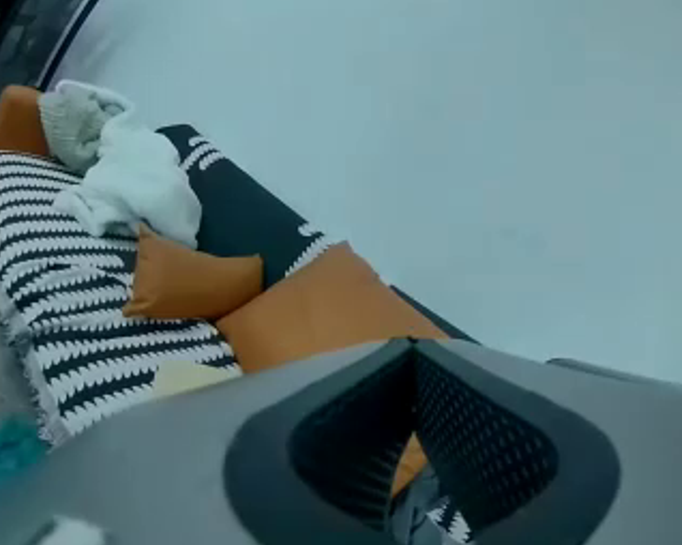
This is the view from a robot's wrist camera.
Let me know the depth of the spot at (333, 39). 36.7 in.
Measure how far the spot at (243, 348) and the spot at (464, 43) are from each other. 39.6 in.
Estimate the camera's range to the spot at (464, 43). 29.6 in.
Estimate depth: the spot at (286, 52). 39.9 in.
